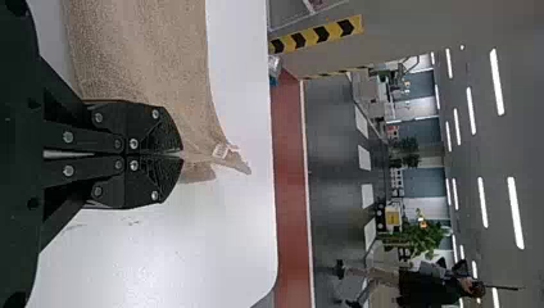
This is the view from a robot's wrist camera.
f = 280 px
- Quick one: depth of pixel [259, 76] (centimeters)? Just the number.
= 47.6
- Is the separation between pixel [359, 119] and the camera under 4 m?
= no
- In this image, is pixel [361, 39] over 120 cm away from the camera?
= yes
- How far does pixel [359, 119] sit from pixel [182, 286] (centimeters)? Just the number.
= 726.7
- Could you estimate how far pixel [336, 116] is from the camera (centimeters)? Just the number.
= 485.1
